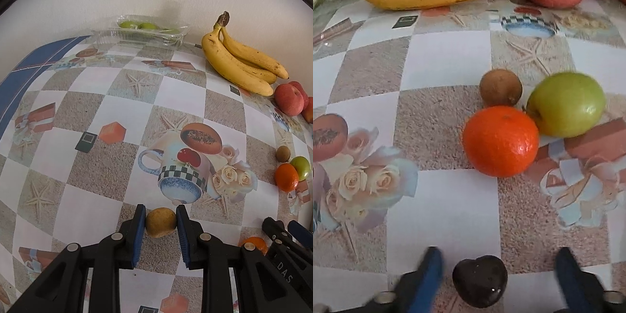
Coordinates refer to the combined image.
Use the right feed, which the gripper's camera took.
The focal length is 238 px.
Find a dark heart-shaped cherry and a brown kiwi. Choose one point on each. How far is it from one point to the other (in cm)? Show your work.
Dark heart-shaped cherry: at (480, 281), depth ≈ 10.4 cm
Brown kiwi: at (500, 87), depth ≈ 12.7 cm
Offset in the image plane ≈ 10.2 cm
Depth offset = 12.7 - 10.4 = 2.3 cm
Total distance = √(offset in the image plane² + depth offset²) = √(10.2² + 2.3²) = 10.5 cm
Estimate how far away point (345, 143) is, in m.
0.138
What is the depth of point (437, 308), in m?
0.117
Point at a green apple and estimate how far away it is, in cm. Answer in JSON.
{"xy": [567, 104], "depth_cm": 11.4}
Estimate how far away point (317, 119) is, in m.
0.142
